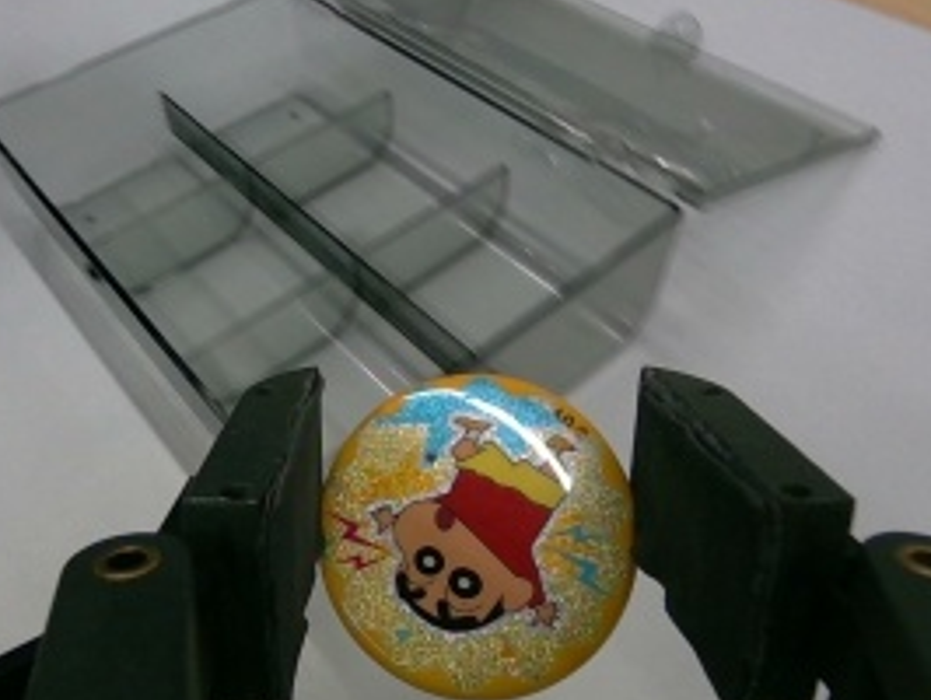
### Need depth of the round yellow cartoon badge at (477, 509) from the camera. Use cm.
From where the picture was taken, the round yellow cartoon badge at (477, 509) is about 8.5 cm away.

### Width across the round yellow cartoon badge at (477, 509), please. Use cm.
The round yellow cartoon badge at (477, 509) is roughly 3.5 cm across.

